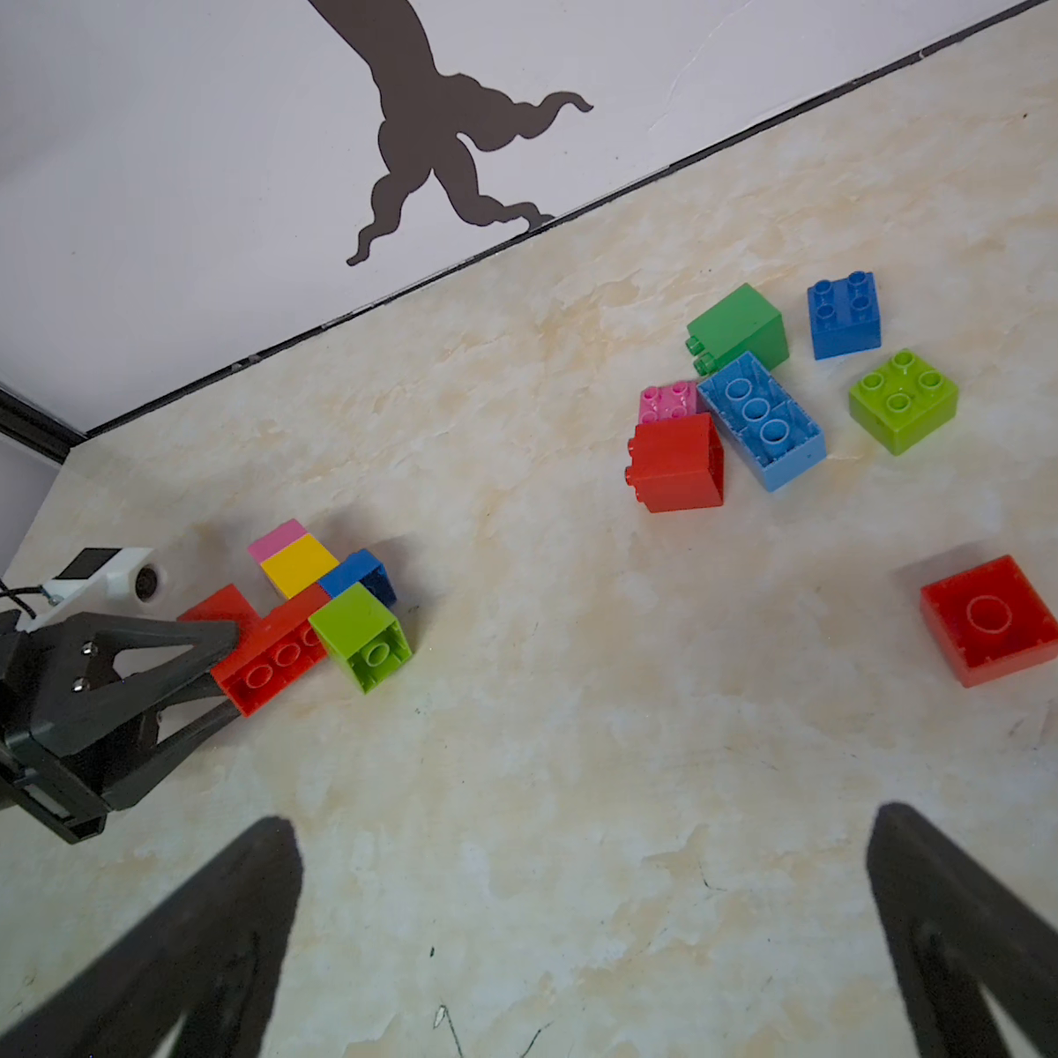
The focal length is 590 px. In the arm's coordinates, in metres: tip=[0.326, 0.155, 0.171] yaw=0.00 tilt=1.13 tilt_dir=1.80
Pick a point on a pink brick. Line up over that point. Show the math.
Pink brick: at (667, 402)
Going straight down, the gripper lands at: (780, 910)
Error right in the picture ~ -0.016 m
Error up in the picture ~ 0.216 m
Picture right, in the arm's axes = (cos(yaw), sin(yaw)) = (cos(0.00), sin(0.00)) = (1.000, 0.000)
Picture up, in the arm's axes = (-sin(yaw), cos(yaw)) = (0.000, 1.000)
Move = error right * picture right + error up * picture up = -0.016 * (1.000, 0.000) + 0.216 * (0.000, 1.000) = (-0.016, 0.216) m
Target = tip + move = (0.326, 0.155) + (-0.016, 0.216) = (0.310, 0.371) m
Distance to move = sqrt((-0.016)**2 + 0.216**2) = 0.217 m
Lined up before moving (within 0.02 m)? 0.217 >= 0.02, so no
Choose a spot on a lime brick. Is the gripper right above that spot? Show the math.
Lime brick: at (902, 398)
Going straight down, the gripper lands at: (780, 910)
Error right in the picture ~ 0.089 m
Error up in the picture ~ 0.175 m
Picture right, in the arm's axes = (cos(yaw), sin(yaw)) = (cos(0.00), sin(0.00)) = (1.000, 0.000)
Picture up, in the arm's axes = (-sin(yaw), cos(yaw)) = (0.000, 1.000)
Move = error right * picture right + error up * picture up = 0.089 * (1.000, 0.000) + 0.175 * (0.000, 1.000) = (0.089, 0.175) m
Target = tip + move = (0.326, 0.155) + (0.089, 0.175) = (0.415, 0.330) m
Distance to move = sqrt(0.089**2 + 0.175**2) = 0.196 m
Lined up (within 0.02 m)? 0.196 >= 0.02, so no
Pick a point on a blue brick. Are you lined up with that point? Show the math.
Blue brick: at (767, 424)
Going straight down, the gripper lands at: (780, 910)
Error right in the picture ~ 0.032 m (as if seen from straight overhead; perspective puts the point's pixel left of the landing spot)
Error up in the picture ~ 0.182 m
Picture right, in the arm's axes = (cos(yaw), sin(yaw)) = (cos(0.00), sin(0.00)) = (1.000, 0.000)
Picture up, in the arm's axes = (-sin(yaw), cos(yaw)) = (0.000, 1.000)
Move = error right * picture right + error up * picture up = 0.032 * (1.000, 0.000) + 0.182 * (0.000, 1.000) = (0.032, 0.182) m
Target = tip + move = (0.326, 0.155) + (0.032, 0.182) = (0.358, 0.337) m
Distance to move = sqrt(0.032**2 + 0.182**2) = 0.185 m
Lined up (within 0.02 m)? 0.185 >= 0.02, so no
